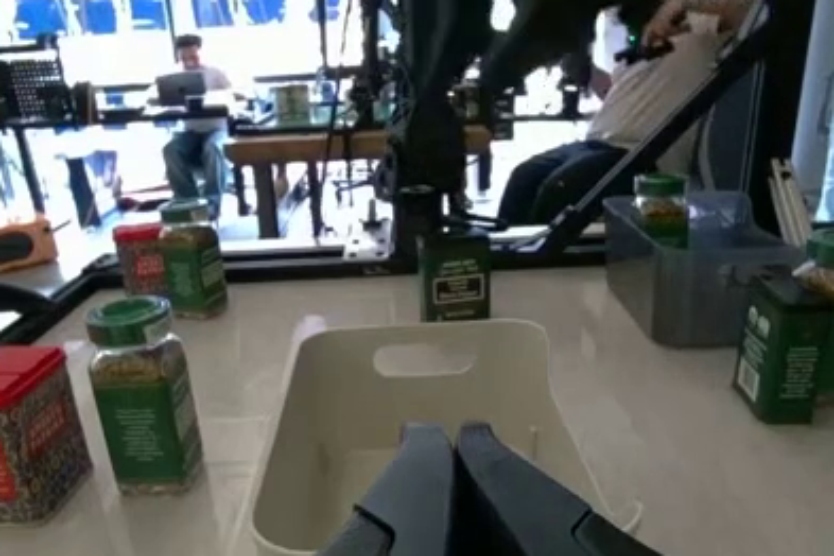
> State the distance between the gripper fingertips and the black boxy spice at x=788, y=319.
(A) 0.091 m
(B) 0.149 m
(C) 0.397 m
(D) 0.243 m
(C)
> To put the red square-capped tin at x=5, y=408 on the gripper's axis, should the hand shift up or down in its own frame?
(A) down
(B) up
(A)
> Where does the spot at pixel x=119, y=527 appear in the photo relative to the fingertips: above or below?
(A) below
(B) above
(A)
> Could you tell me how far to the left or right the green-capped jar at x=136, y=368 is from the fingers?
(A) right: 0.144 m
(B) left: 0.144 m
(B)
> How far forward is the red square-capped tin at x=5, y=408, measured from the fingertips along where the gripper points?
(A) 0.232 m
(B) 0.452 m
(A)
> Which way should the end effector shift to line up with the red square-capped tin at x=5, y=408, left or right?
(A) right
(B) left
(B)
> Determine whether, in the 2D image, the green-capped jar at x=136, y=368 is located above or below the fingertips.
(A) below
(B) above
(B)
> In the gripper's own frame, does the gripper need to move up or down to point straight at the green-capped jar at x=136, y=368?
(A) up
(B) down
(B)
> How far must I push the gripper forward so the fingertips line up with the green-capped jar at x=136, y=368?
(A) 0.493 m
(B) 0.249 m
(B)
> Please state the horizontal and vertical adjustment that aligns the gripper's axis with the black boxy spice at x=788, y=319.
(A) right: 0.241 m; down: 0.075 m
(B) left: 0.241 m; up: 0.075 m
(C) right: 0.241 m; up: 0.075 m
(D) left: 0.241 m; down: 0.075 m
(A)
